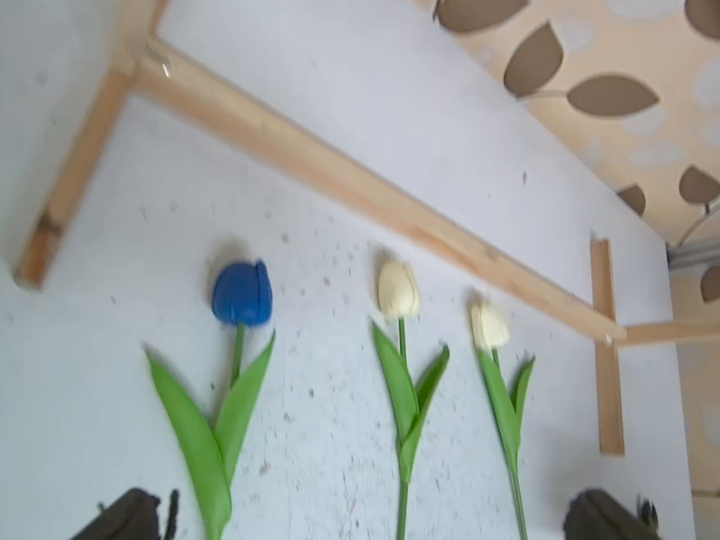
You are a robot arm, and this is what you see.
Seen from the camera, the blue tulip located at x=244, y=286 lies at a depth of 26.7 centimeters.
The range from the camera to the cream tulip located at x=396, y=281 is 34.6 centimeters.
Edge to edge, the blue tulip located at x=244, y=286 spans 3.6 centimeters.
